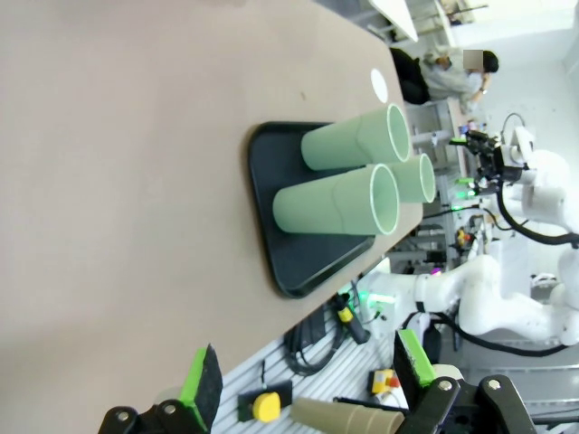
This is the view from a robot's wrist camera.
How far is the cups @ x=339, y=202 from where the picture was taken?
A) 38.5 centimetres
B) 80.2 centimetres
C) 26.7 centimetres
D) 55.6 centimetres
A

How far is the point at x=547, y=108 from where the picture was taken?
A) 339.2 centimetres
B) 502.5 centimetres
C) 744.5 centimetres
A

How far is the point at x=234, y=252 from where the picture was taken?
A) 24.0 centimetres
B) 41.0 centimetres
B

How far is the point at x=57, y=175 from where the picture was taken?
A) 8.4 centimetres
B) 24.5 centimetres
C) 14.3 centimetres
B

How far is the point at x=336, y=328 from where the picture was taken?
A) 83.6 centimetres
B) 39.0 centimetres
A

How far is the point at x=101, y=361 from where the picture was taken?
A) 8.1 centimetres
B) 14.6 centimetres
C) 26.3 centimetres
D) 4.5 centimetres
C

